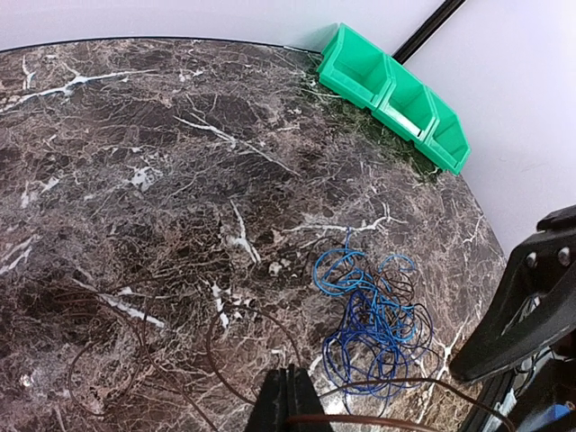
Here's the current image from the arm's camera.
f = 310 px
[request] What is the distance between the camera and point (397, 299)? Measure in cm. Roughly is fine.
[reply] 37 centimeters, roughly.
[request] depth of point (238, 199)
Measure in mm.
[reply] About 322 millimeters.
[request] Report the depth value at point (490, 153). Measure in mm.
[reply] Looks like 665 millimeters.
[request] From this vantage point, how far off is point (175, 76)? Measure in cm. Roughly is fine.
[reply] 36 centimeters, roughly.
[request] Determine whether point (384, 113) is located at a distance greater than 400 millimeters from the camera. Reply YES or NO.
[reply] YES.
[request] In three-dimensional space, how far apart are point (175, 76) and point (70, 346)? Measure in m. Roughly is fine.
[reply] Close to 0.33 meters.
